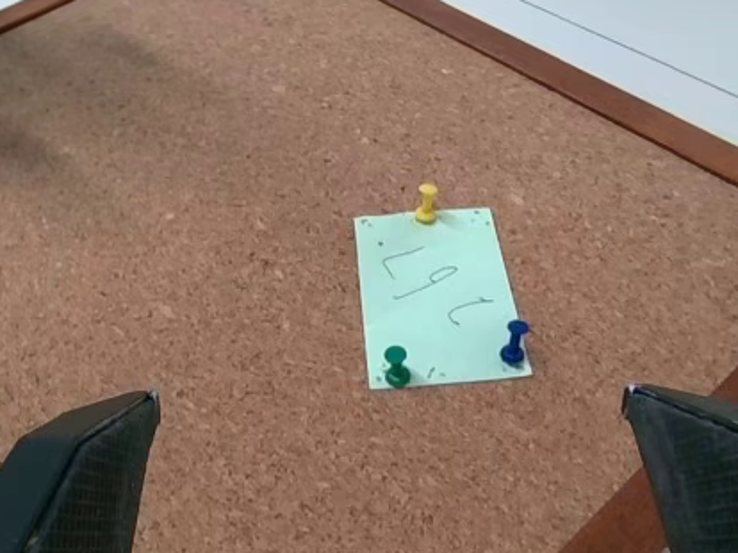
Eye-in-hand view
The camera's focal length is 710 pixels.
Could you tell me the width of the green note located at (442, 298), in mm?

Approximately 50 millimetres.

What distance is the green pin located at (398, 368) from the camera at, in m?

0.22 metres or so.

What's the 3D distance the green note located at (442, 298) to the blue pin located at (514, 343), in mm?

The distance is about 30 millimetres.

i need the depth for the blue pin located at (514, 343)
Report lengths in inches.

Estimated at 9 inches.

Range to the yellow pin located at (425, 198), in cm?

It's roughly 25 centimetres from the lens.

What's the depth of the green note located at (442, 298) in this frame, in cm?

Maybe 24 centimetres.

